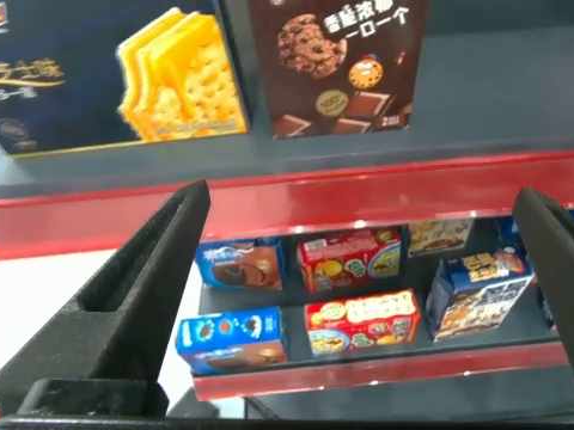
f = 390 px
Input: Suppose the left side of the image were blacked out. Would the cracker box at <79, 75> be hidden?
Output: yes
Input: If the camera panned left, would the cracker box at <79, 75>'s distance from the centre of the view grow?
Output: no
